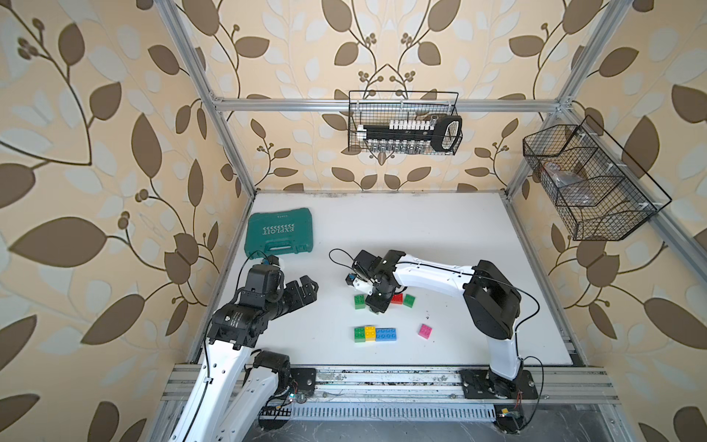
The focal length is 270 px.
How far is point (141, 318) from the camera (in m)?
0.667
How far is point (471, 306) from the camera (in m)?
0.495
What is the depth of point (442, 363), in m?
0.790
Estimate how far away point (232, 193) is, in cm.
115.0
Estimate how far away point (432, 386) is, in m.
0.760
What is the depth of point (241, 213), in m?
1.216
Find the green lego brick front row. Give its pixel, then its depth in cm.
(359, 333), 81.4 cm
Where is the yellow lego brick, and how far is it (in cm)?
(370, 331), 81.6 cm
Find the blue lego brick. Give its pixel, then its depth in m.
(381, 334), 0.830 m
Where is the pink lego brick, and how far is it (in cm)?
(425, 331), 83.0 cm
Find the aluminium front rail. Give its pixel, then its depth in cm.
(333, 385), 77.1 cm
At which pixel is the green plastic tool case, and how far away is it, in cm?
(291, 231), 103.2 cm
